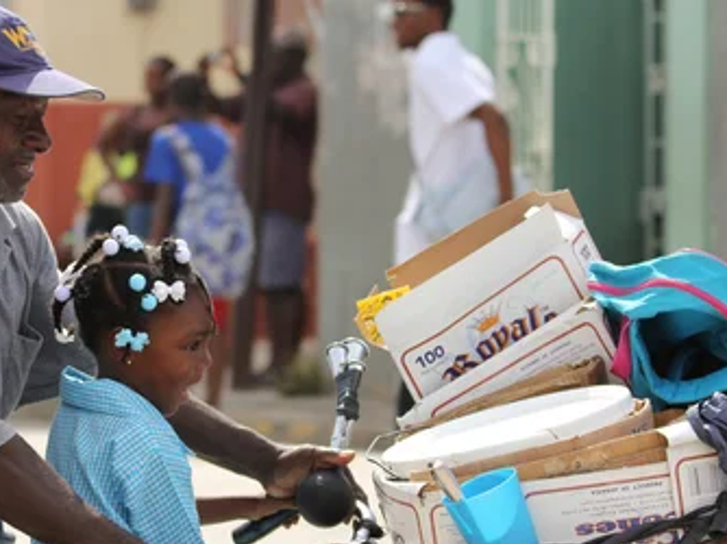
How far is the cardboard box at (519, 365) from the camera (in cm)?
326.0
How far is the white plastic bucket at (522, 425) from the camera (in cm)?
301.4
